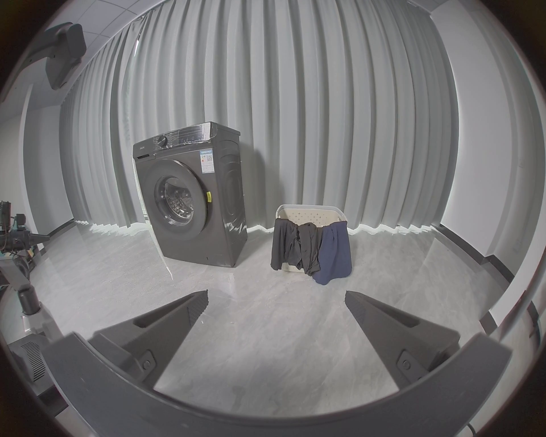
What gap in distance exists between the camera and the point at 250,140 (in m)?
1.084

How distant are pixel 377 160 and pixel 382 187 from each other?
9.42 inches

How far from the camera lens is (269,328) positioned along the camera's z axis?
21.88 inches

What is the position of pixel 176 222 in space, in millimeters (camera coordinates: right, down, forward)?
(-594, 29, 816)

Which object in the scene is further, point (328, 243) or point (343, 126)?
point (343, 126)

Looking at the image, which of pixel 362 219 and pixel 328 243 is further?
pixel 362 219

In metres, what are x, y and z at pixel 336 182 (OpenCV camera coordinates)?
(0.517, -0.291, 1.135)

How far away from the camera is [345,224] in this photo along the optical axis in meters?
0.688

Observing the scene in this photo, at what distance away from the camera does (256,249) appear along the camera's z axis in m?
1.104

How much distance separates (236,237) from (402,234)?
156.0cm

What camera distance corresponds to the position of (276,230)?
2.395 feet

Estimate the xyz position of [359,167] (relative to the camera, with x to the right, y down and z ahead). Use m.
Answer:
(0.703, -0.414, 1.072)

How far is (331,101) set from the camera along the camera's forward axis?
924 mm

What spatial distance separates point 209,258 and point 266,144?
897 mm

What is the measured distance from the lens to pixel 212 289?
0.751 meters

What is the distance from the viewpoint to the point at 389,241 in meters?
1.114

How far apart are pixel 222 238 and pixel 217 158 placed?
0.429m

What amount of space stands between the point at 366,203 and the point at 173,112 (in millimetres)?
1902

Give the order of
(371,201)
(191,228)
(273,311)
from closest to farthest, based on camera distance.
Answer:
1. (273,311)
2. (191,228)
3. (371,201)

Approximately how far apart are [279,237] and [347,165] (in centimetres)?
84.0

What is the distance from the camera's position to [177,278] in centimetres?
79.9

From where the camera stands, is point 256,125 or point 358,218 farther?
point 358,218

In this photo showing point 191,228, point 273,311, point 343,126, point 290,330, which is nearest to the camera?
point 290,330
